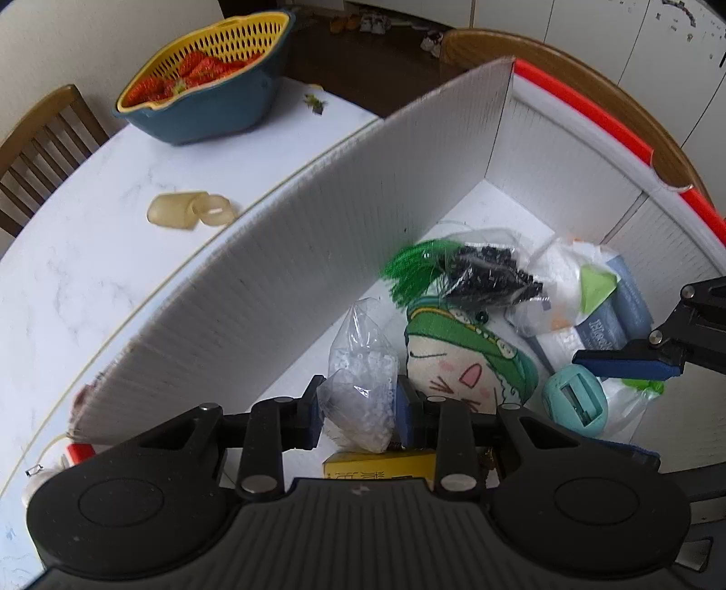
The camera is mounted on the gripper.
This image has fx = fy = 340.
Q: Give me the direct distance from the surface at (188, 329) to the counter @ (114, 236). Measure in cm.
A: 23.9cm
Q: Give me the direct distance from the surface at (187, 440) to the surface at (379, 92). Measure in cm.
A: 174.1cm
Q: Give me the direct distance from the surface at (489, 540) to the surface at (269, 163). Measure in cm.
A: 29.1cm
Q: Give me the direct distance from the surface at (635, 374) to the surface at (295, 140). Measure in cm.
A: 30.1cm
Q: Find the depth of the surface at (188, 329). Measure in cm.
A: 11.1cm
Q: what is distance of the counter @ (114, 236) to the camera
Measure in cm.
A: 25.8cm
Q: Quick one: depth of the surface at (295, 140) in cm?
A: 27.5cm
